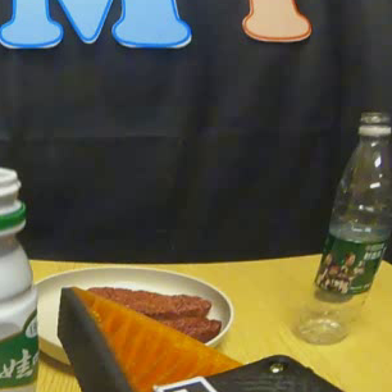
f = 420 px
From the camera's viewpoint, the farther of the white plate at (x=186, y=283) and pixel (x=271, y=243) is pixel (x=271, y=243).
From the camera's viewpoint, the farther of pixel (x=94, y=377) and pixel (x=210, y=83) is pixel (x=210, y=83).
From the camera's viewpoint, the farther of pixel (x=172, y=39) and pixel (x=304, y=253) is pixel (x=304, y=253).
The estimated depth of pixel (x=46, y=202) from the camera is 28.6 in.
The distance of the white plate at (x=186, y=283) from pixel (x=271, y=243) is about 18.5 in.
